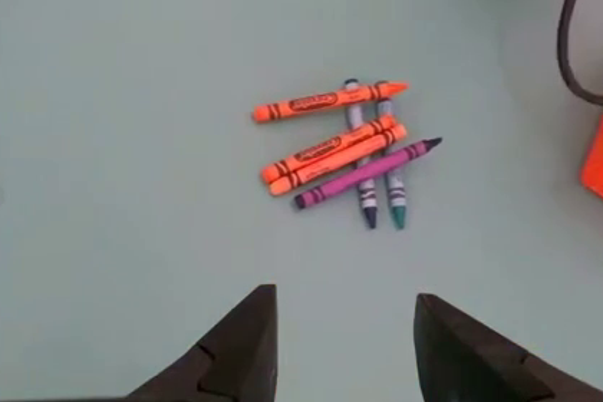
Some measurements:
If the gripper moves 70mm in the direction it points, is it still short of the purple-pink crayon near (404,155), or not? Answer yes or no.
yes

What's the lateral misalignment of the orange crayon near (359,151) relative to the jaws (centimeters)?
2.1cm right or so.

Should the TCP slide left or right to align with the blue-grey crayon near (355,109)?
I'm going with right.

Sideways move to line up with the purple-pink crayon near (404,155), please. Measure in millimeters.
Approximately 47mm right.

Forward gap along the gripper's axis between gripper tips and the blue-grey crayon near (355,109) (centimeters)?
It's 19.1cm.

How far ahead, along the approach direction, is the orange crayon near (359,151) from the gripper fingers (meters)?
0.171m from the fingertips.

